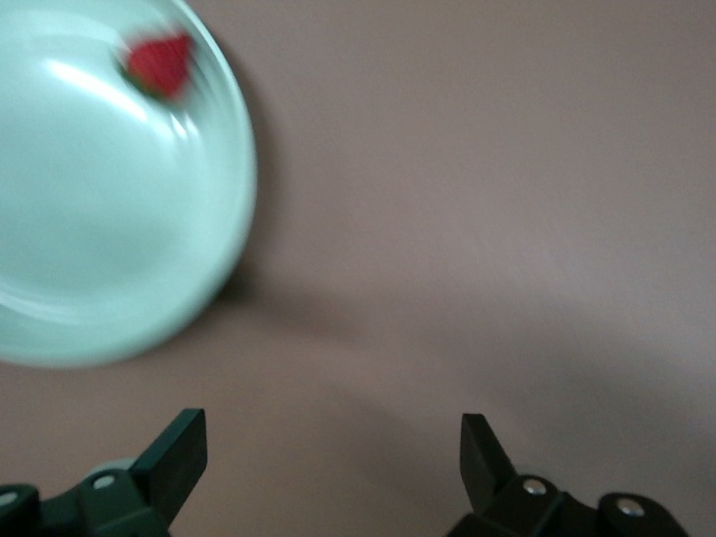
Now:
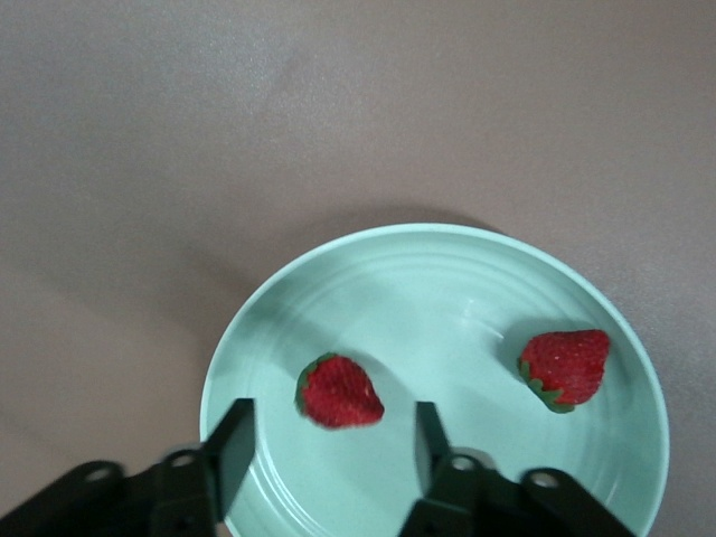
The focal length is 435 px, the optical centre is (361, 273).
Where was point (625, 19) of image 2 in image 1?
out of view
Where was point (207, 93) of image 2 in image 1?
out of view
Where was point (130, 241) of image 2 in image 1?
out of view
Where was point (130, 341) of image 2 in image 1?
out of view
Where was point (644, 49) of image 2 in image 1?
out of view
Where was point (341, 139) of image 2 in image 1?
out of view
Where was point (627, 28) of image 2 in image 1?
out of view
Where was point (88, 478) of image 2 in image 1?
on the gripper
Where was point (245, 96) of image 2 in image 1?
out of view
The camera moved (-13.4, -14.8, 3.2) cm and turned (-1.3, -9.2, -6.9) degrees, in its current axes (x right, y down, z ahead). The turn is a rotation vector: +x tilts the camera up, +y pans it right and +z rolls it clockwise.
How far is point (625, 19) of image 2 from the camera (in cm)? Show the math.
Same point in image 1: out of view, so can't triangulate
Estimated depth: about 17.2 cm
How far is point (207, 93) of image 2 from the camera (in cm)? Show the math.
Same point in image 1: out of view, so can't triangulate
Estimated depth: about 19.7 cm
